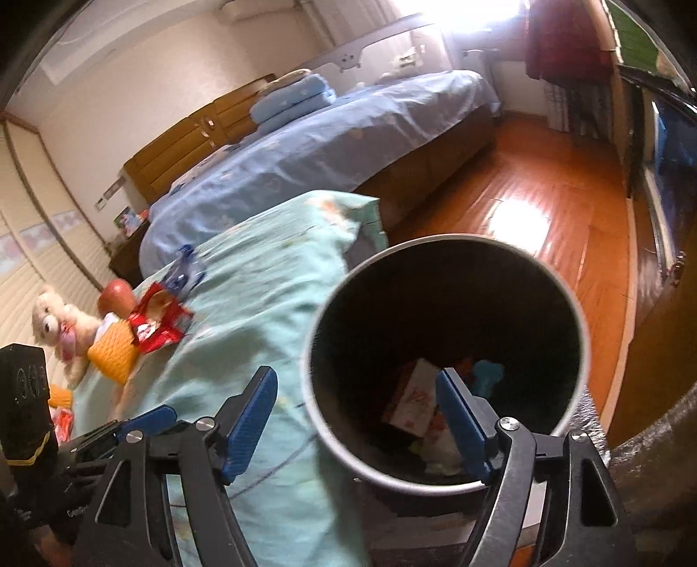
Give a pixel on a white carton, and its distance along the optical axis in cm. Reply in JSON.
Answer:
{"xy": [414, 401], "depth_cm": 27.8}

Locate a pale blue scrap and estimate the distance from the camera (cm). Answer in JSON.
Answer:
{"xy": [488, 371], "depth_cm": 26.4}

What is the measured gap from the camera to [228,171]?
58.1cm

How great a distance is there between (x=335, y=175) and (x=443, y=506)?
734 mm

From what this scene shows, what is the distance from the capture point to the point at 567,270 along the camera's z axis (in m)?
0.630

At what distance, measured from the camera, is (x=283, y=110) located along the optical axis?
4.411 ft

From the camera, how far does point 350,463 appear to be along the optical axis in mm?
126

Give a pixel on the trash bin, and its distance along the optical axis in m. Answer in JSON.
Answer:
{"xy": [580, 332], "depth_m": 0.124}

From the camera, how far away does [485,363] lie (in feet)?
0.883

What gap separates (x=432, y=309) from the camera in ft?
0.868

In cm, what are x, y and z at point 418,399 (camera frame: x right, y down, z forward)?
(7.3, 11.1, 28.1)

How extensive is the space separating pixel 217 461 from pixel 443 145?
120.1 cm

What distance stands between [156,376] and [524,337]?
0.372 meters

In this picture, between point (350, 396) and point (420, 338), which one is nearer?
point (350, 396)

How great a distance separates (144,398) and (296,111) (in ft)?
5.672

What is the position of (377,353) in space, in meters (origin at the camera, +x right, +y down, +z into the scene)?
(0.023, 0.053, 0.263)

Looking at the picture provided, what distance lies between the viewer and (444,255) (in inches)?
9.09

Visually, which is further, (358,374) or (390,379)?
(390,379)

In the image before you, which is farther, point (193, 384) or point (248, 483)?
point (193, 384)

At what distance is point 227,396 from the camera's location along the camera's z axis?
0.556 feet

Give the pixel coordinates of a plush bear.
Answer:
(57, 327)
